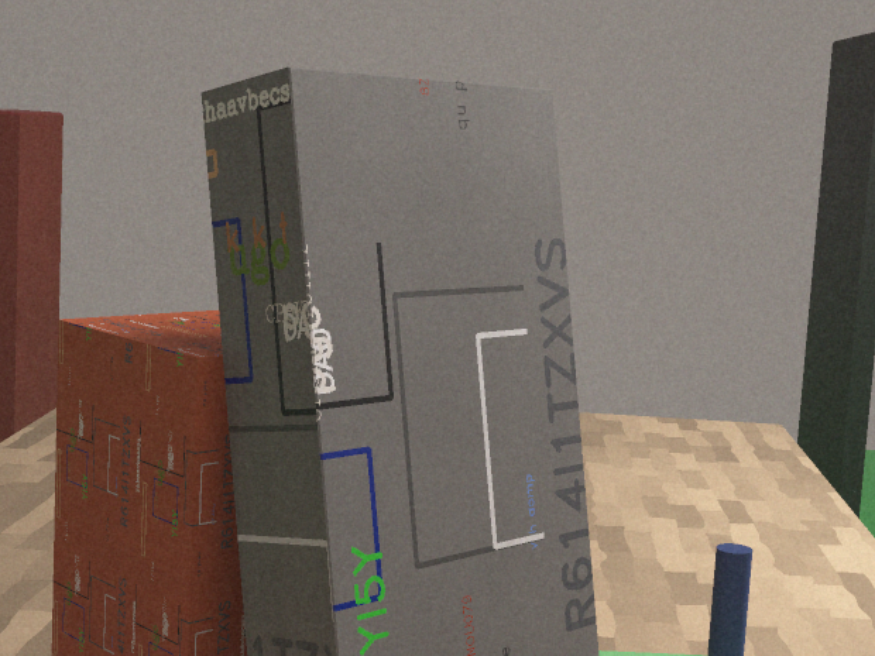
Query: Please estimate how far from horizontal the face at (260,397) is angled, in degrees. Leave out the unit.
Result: 90
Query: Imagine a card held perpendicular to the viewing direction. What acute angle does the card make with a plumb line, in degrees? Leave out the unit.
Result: 8
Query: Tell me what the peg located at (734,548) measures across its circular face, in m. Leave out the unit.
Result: 0.014
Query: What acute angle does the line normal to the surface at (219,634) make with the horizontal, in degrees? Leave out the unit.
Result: 0
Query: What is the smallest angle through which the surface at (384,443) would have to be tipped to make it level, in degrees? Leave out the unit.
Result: 78
